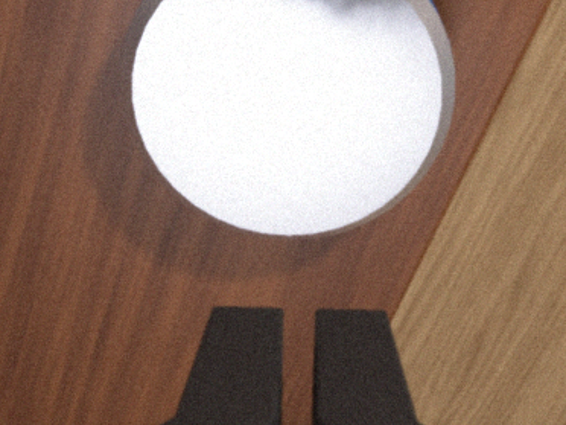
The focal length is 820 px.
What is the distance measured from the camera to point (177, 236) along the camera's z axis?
0.871 ft

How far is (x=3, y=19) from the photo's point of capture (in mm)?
233

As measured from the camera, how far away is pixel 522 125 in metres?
1.115

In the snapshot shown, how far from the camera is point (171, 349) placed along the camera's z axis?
11.31 inches

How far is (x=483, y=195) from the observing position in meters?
1.170

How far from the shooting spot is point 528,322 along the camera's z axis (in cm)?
127.3

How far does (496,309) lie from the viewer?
1264 millimetres
